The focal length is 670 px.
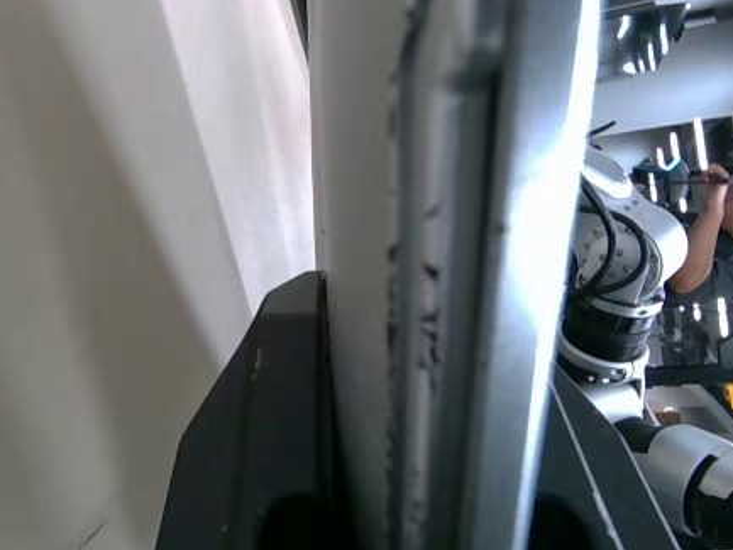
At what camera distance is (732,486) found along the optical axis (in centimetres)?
43.4

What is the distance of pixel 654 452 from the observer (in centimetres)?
48.2

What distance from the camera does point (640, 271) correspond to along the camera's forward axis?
0.48m

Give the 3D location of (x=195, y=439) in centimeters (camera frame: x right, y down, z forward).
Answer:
(-1.7, 1.6, 6.5)

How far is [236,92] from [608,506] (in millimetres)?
246

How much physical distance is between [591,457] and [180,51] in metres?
0.21

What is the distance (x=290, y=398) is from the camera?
6.7 centimetres

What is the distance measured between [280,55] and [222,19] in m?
0.07

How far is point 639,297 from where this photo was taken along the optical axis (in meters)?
0.49

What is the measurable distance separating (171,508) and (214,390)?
12 millimetres

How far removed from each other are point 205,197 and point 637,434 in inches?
15.42

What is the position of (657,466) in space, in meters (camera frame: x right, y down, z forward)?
(0.196, 0.129, 0.474)

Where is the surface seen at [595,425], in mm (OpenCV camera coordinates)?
(24, 16, 73)

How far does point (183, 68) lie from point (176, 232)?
0.219 feet

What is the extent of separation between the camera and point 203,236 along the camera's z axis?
8.81 inches

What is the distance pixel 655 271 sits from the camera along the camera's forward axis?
1.588ft

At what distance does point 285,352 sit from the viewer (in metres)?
0.07

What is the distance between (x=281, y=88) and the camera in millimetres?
337
